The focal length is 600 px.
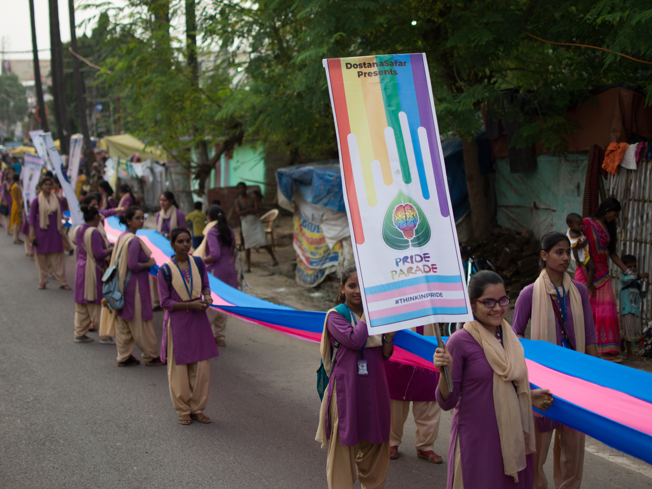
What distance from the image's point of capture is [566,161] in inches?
345

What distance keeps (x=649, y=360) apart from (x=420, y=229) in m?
4.99

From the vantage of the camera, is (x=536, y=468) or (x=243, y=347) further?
(x=243, y=347)

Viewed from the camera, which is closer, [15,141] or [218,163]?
[218,163]

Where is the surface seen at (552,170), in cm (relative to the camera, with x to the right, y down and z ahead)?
(346, -113, 910)

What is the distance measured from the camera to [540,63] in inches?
357

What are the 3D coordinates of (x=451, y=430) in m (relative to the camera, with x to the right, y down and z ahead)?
(0.61, 0.91, 2.93)

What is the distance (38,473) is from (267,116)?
7151 mm

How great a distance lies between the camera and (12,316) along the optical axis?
9.00 meters

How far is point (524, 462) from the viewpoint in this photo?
2.76m

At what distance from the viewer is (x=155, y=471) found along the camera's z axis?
173 inches

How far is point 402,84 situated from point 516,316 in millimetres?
1781

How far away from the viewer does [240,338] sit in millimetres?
8242

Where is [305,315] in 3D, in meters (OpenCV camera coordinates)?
(-0.16, 0.56, 4.72)

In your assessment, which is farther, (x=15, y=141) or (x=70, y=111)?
(x=15, y=141)

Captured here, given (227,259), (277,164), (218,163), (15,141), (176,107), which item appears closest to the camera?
(227,259)

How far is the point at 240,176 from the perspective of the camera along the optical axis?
70.8ft

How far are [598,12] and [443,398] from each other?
5856 mm

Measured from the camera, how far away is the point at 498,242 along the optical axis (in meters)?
9.91

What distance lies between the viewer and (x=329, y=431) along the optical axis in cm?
358

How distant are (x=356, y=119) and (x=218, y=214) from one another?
5.03 meters

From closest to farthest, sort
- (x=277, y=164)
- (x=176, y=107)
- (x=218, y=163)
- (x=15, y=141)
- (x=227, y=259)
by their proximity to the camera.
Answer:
(x=227, y=259)
(x=176, y=107)
(x=277, y=164)
(x=218, y=163)
(x=15, y=141)

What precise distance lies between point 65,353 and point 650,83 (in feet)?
25.7
